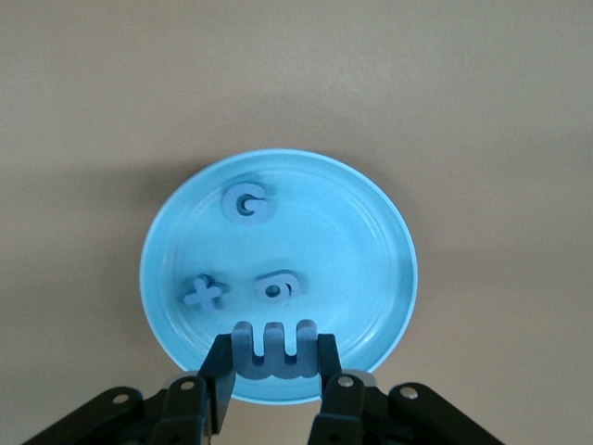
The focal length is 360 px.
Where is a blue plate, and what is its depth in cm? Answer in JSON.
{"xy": [320, 224], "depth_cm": 26.7}
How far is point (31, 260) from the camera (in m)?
0.268
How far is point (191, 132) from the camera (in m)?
0.250
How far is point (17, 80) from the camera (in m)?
0.236
